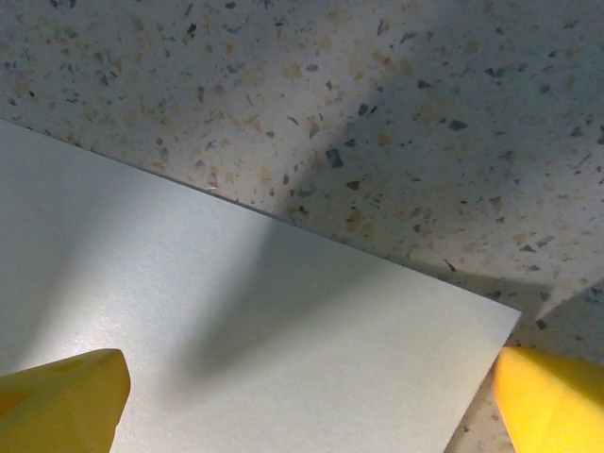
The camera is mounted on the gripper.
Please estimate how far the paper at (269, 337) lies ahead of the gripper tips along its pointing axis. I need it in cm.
0.9 centimeters
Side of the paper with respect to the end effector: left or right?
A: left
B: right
A
